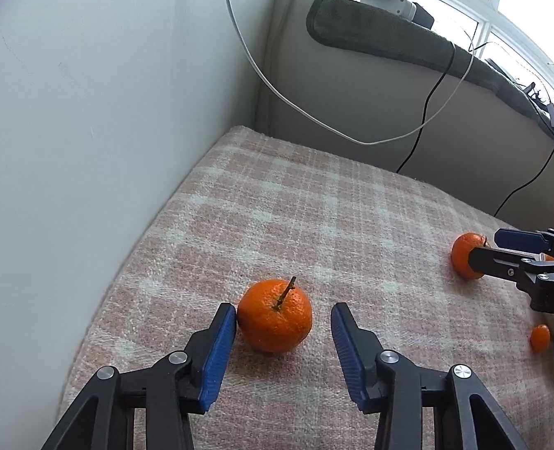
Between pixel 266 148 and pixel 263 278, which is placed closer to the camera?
pixel 263 278

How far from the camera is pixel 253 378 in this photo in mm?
107

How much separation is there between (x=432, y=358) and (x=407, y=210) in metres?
0.14

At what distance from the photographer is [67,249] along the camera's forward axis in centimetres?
8.7

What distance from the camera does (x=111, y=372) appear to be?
60 millimetres

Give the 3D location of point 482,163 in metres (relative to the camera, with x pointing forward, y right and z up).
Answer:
(0.330, 0.358, 0.117)

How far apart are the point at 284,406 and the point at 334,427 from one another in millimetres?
28

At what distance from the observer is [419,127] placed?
32.5cm

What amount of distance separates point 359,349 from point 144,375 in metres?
0.07

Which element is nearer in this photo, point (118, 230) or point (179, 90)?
point (118, 230)

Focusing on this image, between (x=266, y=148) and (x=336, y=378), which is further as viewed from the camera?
(x=266, y=148)

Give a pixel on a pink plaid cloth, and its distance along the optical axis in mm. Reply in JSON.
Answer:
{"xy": [330, 217], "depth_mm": 196}

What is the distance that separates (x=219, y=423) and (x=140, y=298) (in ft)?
0.27

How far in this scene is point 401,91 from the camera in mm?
306

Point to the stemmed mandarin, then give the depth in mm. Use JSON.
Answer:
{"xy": [274, 316], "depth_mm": 106}

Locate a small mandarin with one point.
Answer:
[540,338]

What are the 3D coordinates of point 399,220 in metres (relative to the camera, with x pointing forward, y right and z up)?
(0.210, 0.110, 0.006)

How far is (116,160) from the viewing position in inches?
4.42

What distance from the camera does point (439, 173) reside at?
0.37m

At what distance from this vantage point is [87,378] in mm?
85
